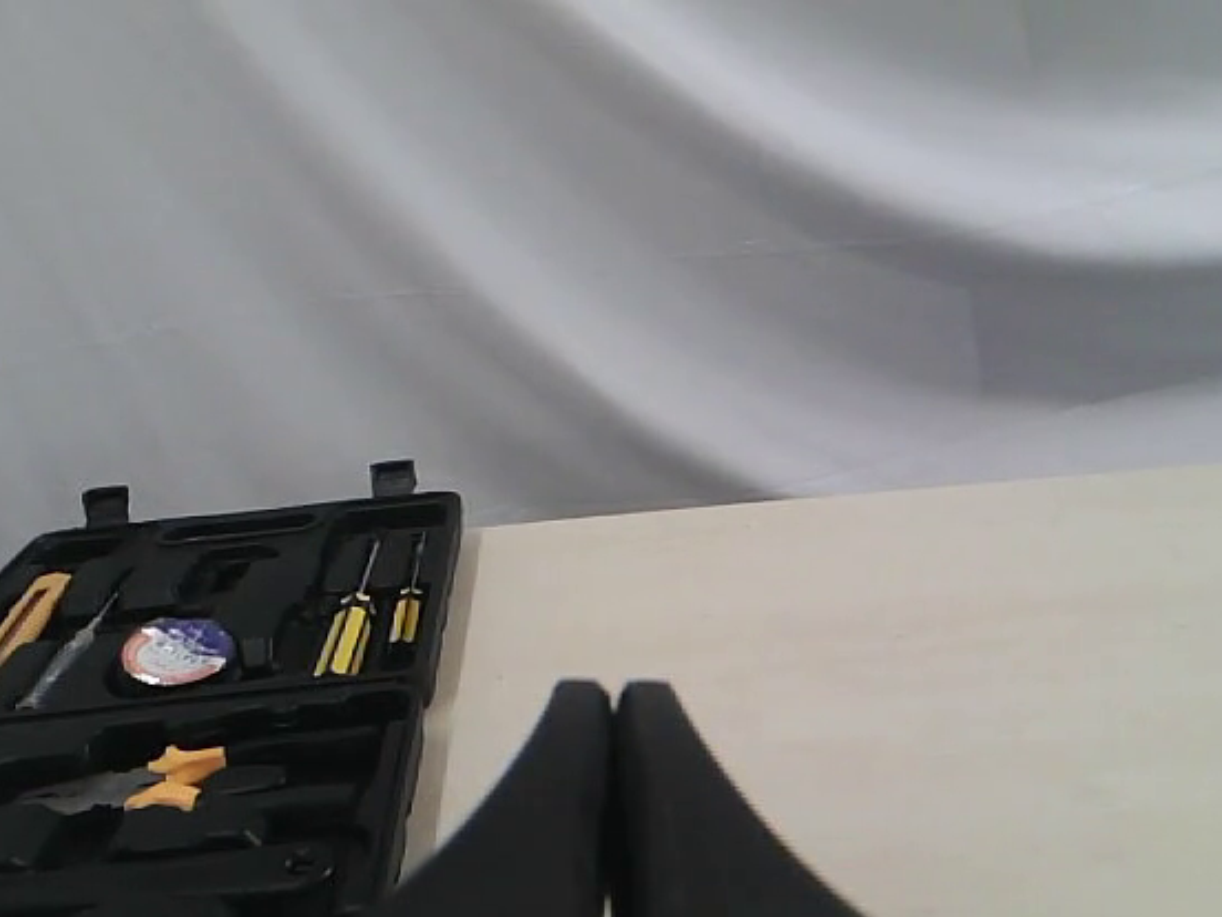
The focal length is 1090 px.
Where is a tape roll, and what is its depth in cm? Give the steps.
Location: (178, 652)
Opposite edges: (120, 653), (235, 653)
Apparent size = 235 − 120 = 115 px
Real size ≈ 5.4 cm
Distance from the camera = focal length × real size / apparent size = 1090 × 5.4 / 115 = 51.2 cm
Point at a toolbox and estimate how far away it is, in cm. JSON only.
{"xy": [412, 756], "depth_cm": 45.9}
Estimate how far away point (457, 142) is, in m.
1.029
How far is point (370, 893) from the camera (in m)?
0.383
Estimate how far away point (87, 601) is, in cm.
62.0
